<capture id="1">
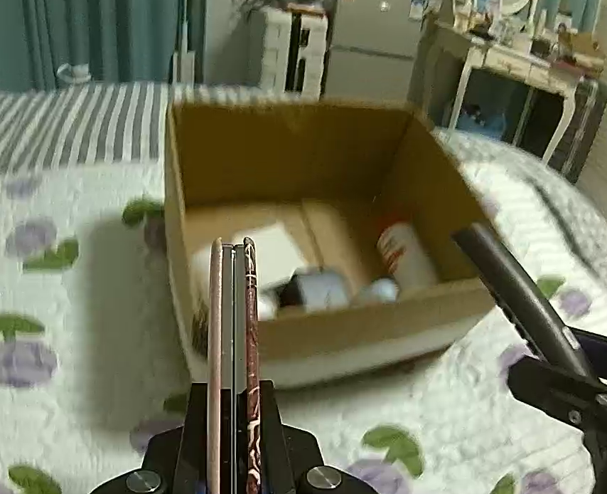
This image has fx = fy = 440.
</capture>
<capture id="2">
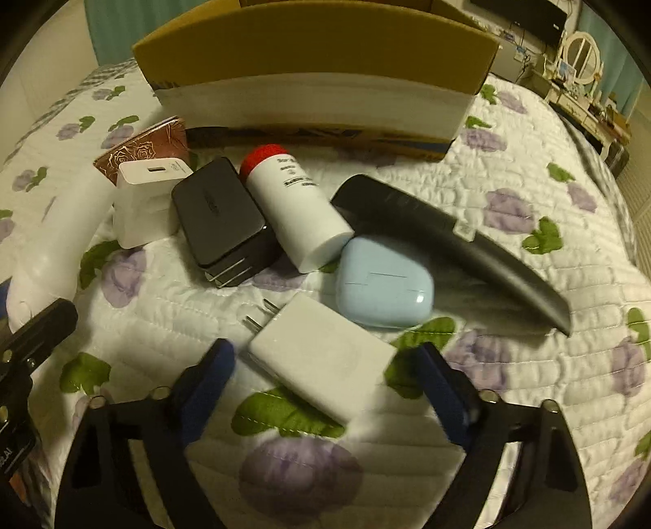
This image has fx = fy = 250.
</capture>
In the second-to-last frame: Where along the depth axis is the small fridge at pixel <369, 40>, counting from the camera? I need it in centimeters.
I'd estimate 170.1 cm.

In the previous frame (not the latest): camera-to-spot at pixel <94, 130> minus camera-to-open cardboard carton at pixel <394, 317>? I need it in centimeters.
18.4 cm behind.

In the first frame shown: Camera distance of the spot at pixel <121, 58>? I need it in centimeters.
The spot at pixel <121, 58> sits about 194.2 cm away.

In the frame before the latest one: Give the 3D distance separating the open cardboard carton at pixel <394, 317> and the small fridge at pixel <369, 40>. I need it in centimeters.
Roughly 174.2 cm.

